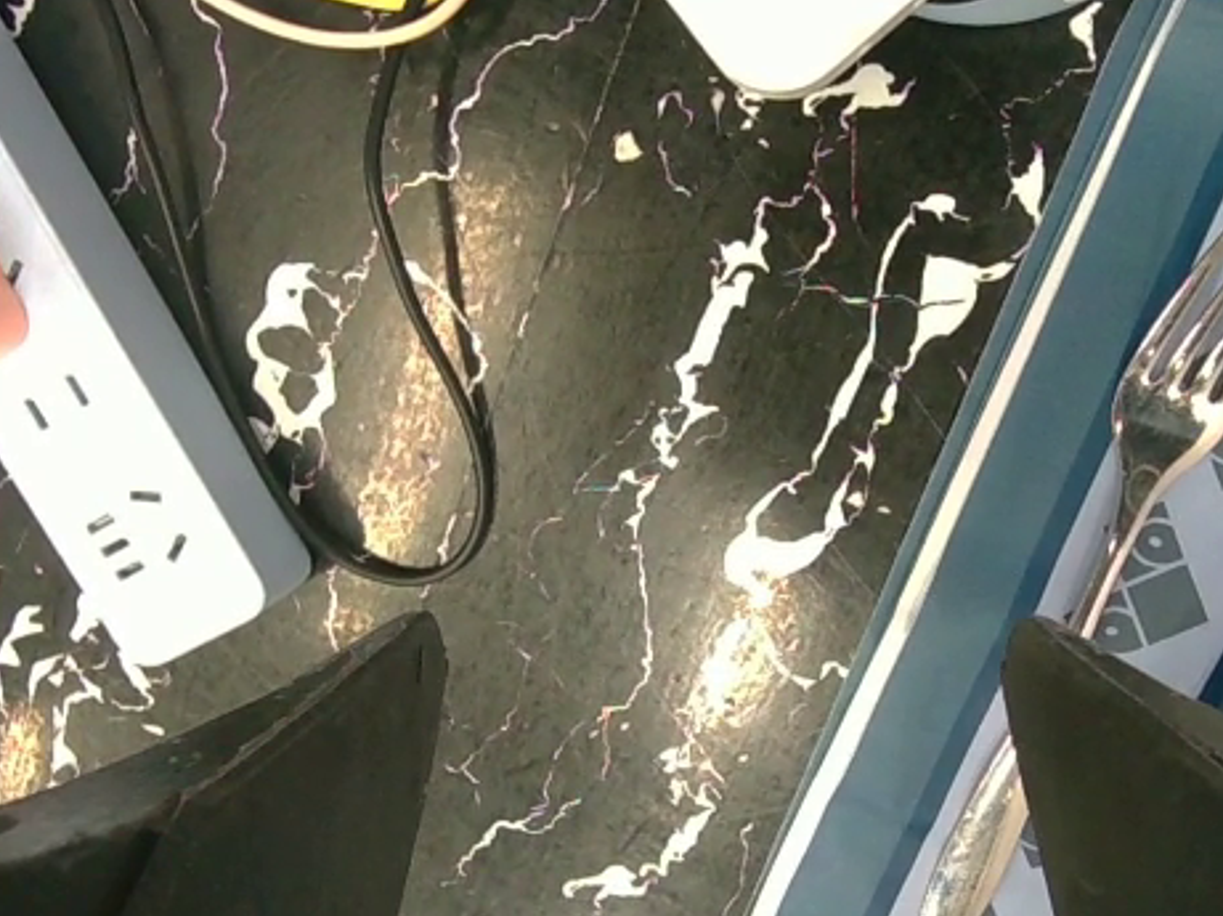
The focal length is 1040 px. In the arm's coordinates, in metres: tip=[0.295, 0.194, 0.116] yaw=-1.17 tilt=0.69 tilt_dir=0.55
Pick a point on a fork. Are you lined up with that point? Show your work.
Fork: pixel (1192, 373)
Where the gripper would land, going straight down: (781, 502)
Gap right in the image ≈ 0.092 m
Gap up in the image ≈ 0.030 m
Image right, in the arm's axes = (cos(yaw), sin(yaw)) = (cos(-1.17), sin(-1.17)) = (0.390, -0.921)
Image up, in the arm's axes = (-sin(yaw), cos(yaw)) = (0.921, 0.390)
Move = gap right × image right + gap up × image up = 0.092 × (0.390, -0.921) + 0.030 × (0.921, 0.390) = (0.064, -0.073) m
Goal = tip + move = (0.295, 0.194) + (0.064, -0.073) = (0.359, 0.121) m
Distance to move = √(0.064² + (-0.073)²) = 0.097 m
Lined up (within 0.02 m)? 0.097 ≥ 0.02, so no
